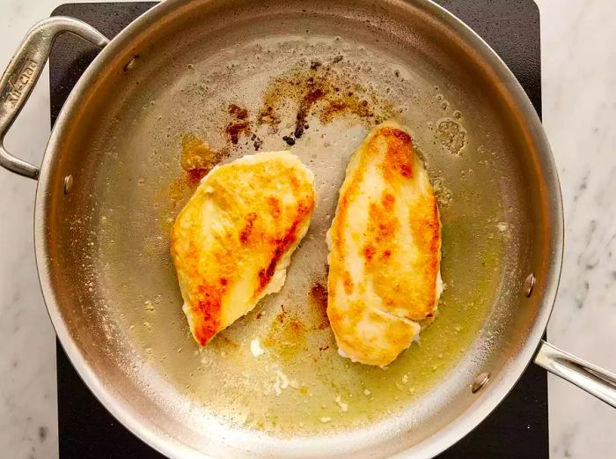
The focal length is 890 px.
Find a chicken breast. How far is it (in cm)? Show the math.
Pixel: (384, 250)
Endpoints: (375, 363), (391, 123)
Span in pixels = √((391 − 375)² + (363 − 123)²) = 241 px
Real span ≈ 15.3 cm
Distance = focal length × real span ÷ span in pixels = 890 × 15.3 ÷ 241 = 56.5 cm
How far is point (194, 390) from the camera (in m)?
0.593
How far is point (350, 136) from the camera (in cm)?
58.8
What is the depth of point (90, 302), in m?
0.592
